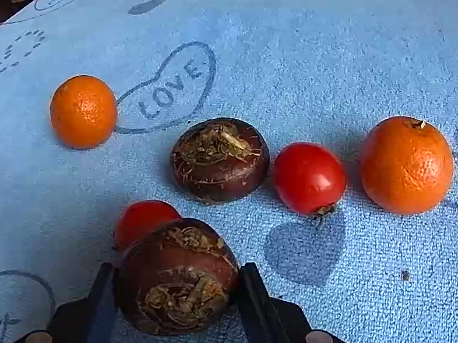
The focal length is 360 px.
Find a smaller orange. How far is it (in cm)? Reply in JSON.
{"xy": [82, 109], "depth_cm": 17.6}
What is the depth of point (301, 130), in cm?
16.3
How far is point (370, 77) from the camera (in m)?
0.168
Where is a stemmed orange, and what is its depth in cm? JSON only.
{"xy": [408, 163], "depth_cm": 10.7}
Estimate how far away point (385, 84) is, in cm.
16.3
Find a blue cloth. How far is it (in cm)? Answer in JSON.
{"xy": [297, 46], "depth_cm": 19.9}
